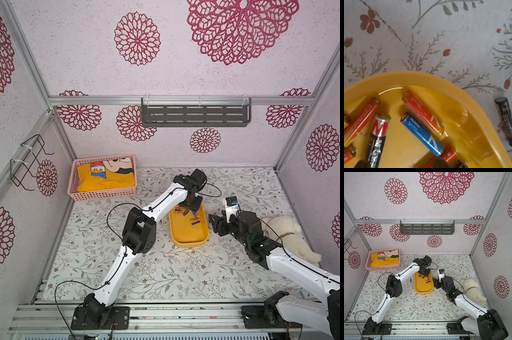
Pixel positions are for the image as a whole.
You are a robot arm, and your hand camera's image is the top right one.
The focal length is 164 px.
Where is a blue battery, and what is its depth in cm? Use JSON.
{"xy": [421, 134], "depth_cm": 13.8}
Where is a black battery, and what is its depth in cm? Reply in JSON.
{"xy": [508, 122], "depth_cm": 14.5}
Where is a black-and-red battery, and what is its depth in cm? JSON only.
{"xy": [378, 141], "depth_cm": 13.5}
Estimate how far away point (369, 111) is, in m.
0.136
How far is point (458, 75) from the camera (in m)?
0.140
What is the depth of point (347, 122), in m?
0.136
